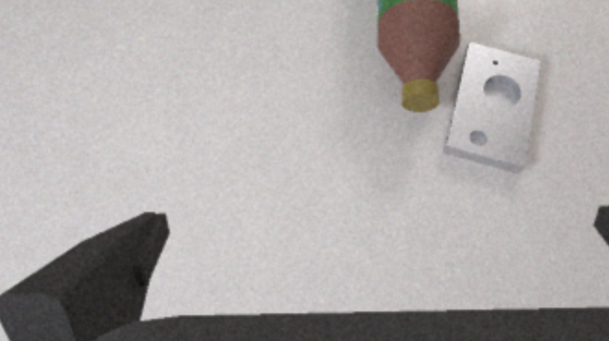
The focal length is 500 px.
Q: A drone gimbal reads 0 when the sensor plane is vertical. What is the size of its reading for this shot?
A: 68°.
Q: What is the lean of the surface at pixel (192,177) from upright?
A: 90°.
